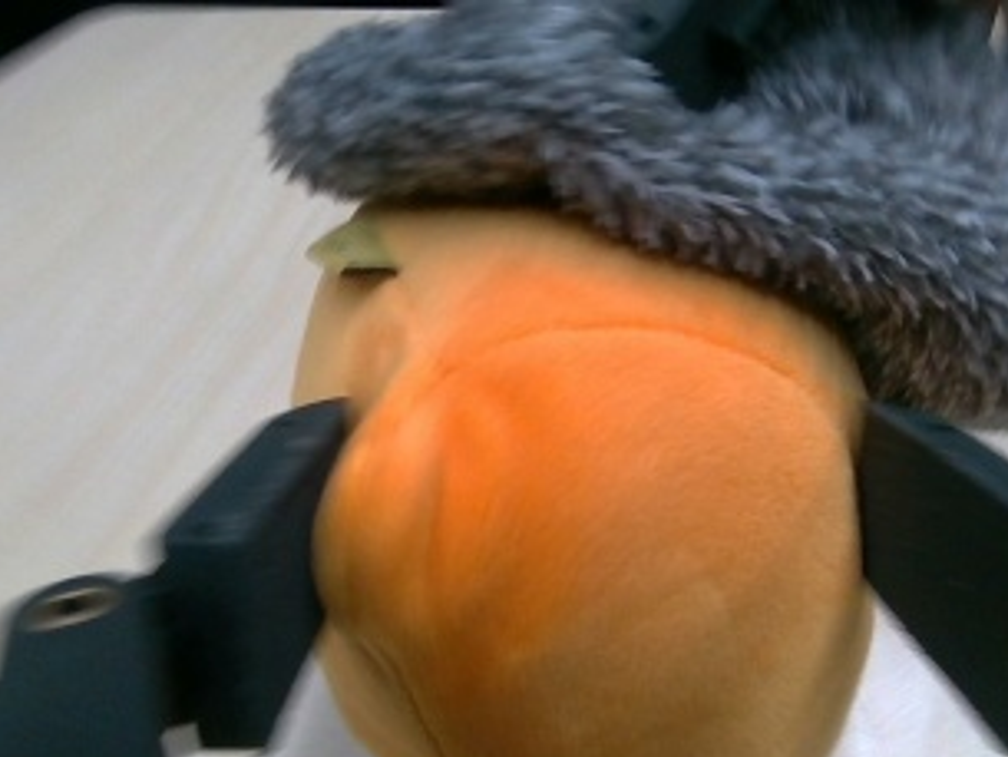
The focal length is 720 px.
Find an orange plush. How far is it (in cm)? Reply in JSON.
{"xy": [589, 540], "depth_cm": 7.0}
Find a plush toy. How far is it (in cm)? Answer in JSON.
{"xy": [639, 282], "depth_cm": 9.5}
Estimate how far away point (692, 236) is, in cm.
9.4
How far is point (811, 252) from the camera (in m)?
0.094
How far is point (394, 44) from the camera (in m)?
0.103
